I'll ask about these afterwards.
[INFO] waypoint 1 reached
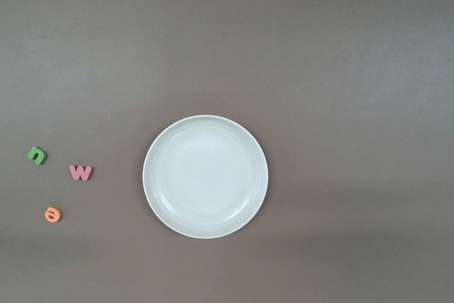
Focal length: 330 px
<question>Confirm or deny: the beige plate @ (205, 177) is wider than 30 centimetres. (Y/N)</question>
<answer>N</answer>
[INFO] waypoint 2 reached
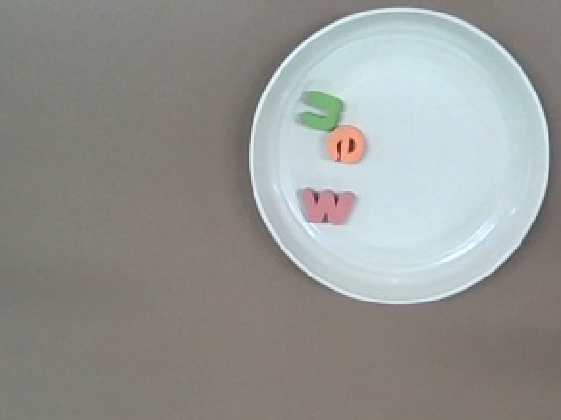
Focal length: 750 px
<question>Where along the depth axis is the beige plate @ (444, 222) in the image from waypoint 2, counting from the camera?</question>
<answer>52.7 centimetres</answer>
